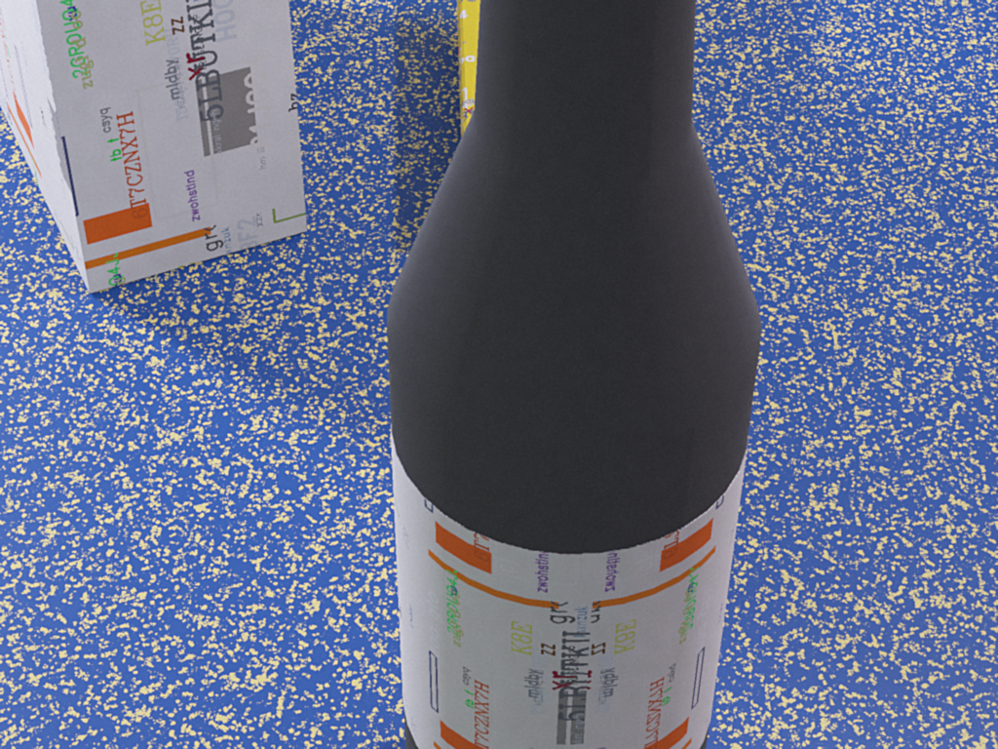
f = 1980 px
(1) For the surface at column 162, row 331 and the surface at column 479, row 415, which is farther from the camera? Answer in JSON.
Solution: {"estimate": "surface at column 162, row 331"}
(2) Give me the range from the camera to the surface at column 688, row 499. Measure in millimeters. Answer in JSON.
Solution: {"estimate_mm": 313}
(3) How far back from the lens is the surface at column 10, row 148 in millimeters? Answer in JSON.
Solution: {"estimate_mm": 572}
